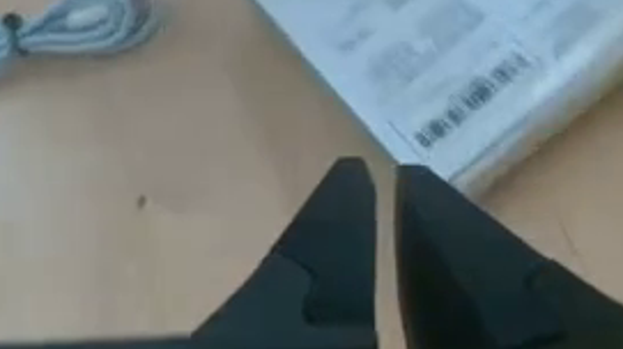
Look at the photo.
What is the true 3D distance from pixel <610, 171> to pixel <566, 244>? Answer in a sentence.
Answer: Pixel <566, 244> lies at a distance from pixel <610, 171> of about 2.2 centimetres.
What is the true 3D distance from pixel <548, 168> to pixel <387, 104>? Answer in a sentence.
Answer: Pixel <387, 104> lies at a distance from pixel <548, 168> of about 4.6 centimetres.
What is the true 3D distance from pixel <58, 200> to pixel <247, 1>? Answer in a sentence.
Answer: Pixel <247, 1> lies at a distance from pixel <58, 200> of about 9.3 centimetres.
How far off is pixel <566, 244> from whoever took this picture? Answer in a sentence.
Answer: In this image, the depth of pixel <566, 244> is roughly 18.4 centimetres.
Which sits in front relative to the camera, pixel <168, 166> or pixel <610, 171>? Answer in a sentence.
Answer: Depth-wise, of pixel <168, 166> and pixel <610, 171>, the nearer is pixel <610, 171>.
is pixel <247, 1> more distant from the lens than pixel <548, 168>
Yes or no?
Answer: yes
the depth at pixel <58, 200>? Answer in a sentence.
Answer: The camera sees pixel <58, 200> at a depth of 25.5 centimetres.
At what distance from the camera does pixel <387, 104> appear? Answer in a sentence.
Answer: The scene depth at pixel <387, 104> is 20.3 centimetres.
